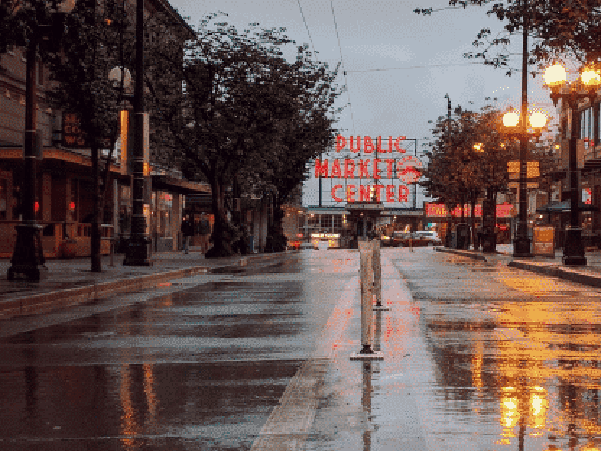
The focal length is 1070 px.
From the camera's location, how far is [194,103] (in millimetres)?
37869

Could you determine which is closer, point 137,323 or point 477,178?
point 137,323

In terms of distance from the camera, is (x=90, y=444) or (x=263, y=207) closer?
(x=90, y=444)

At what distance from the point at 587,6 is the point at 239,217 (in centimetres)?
2506

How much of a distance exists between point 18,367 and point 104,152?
124 ft

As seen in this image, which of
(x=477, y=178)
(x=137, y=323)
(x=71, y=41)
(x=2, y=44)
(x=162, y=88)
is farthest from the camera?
(x=477, y=178)

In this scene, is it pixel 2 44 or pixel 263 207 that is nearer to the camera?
pixel 2 44

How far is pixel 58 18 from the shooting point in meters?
18.5

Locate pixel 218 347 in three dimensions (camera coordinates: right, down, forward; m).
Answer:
(-0.74, 1.12, 9.89)

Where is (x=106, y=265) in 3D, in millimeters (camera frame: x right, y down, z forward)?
(-4992, 1026, 28084)

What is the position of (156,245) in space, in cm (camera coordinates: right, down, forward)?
(-683, 93, 5172)

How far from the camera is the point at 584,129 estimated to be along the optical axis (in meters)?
59.9

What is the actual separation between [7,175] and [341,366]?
95.9 feet

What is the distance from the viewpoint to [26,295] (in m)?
15.5

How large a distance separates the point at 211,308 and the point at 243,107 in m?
23.6

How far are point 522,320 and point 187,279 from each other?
12456mm

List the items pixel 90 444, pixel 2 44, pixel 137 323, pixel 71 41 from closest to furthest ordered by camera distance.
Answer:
pixel 90 444 → pixel 137 323 → pixel 2 44 → pixel 71 41

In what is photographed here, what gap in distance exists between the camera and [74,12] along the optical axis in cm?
2311

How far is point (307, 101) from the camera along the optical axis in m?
47.0

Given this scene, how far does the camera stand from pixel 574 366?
8.23 meters

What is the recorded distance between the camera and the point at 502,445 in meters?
5.33

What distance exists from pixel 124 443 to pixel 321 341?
463 centimetres

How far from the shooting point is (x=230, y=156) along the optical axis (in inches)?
1504
